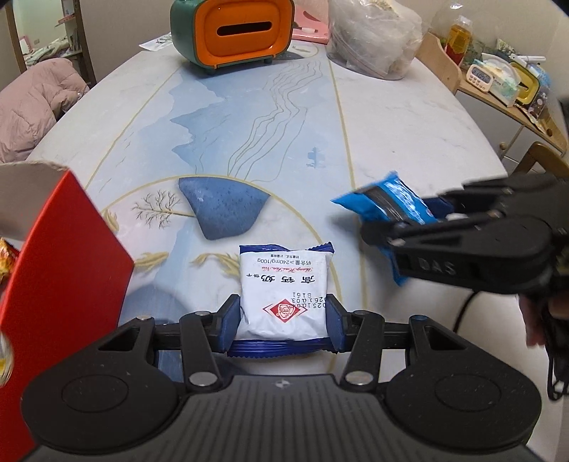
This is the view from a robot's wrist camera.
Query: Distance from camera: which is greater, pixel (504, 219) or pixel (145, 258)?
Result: pixel (145, 258)
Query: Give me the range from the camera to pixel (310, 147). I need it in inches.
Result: 11.4in
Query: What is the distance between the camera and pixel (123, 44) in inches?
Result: 26.9in
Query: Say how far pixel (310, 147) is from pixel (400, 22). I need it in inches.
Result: 14.4in
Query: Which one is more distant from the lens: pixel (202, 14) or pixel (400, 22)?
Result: pixel (400, 22)
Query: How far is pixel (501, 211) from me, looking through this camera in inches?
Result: 4.2in
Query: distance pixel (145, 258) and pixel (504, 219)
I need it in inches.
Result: 9.7in
